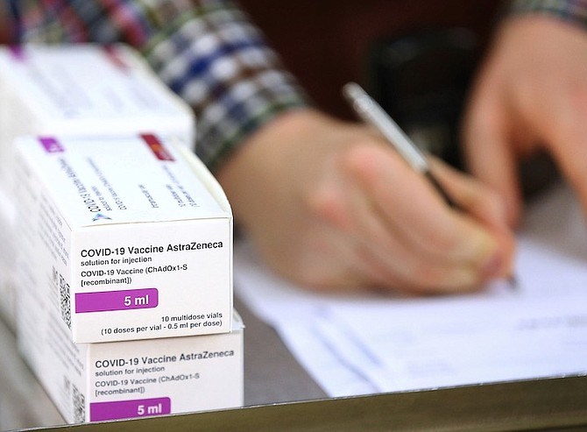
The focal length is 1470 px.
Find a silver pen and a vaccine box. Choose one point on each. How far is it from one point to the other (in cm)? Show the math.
Silver pen: at (397, 140), depth ≈ 67.9 cm
Vaccine box: at (130, 370), depth ≈ 50.2 cm
Gap in the image plane ≈ 13.6 cm
Depth gap = 67.9 − 50.2 = 17.7 cm
Straight-line distance = √(gap in the image plane² + depth gap²) = √(13.6² + 17.7²) = 22.3 cm
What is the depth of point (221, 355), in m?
0.51
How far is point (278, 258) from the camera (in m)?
0.71
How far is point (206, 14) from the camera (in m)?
0.76
